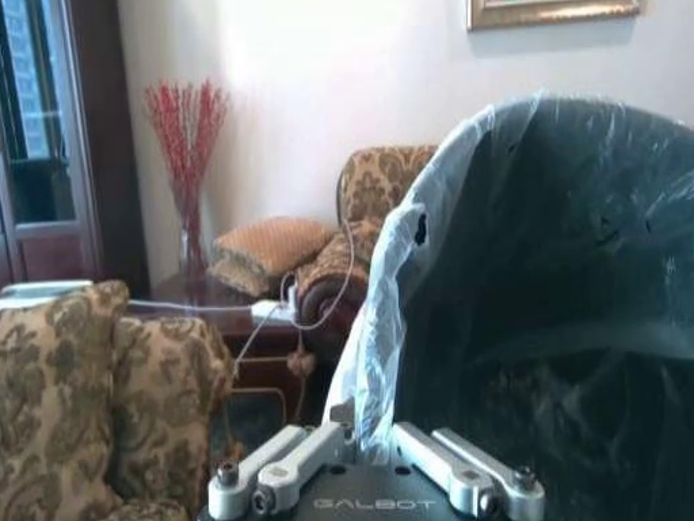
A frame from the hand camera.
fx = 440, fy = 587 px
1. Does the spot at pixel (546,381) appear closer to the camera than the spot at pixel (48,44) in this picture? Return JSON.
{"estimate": true}
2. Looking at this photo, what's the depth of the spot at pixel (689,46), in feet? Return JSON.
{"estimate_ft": 7}
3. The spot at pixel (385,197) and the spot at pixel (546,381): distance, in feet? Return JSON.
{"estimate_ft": 6}
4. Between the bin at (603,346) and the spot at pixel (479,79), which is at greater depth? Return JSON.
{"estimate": "spot at pixel (479,79)"}
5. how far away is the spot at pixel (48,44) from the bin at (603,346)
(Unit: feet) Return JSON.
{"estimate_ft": 8}
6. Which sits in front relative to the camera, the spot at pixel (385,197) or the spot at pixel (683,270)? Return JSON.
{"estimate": "spot at pixel (683,270)"}
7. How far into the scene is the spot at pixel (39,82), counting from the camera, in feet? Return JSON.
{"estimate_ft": 6}
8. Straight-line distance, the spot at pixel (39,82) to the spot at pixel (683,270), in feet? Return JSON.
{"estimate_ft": 8}
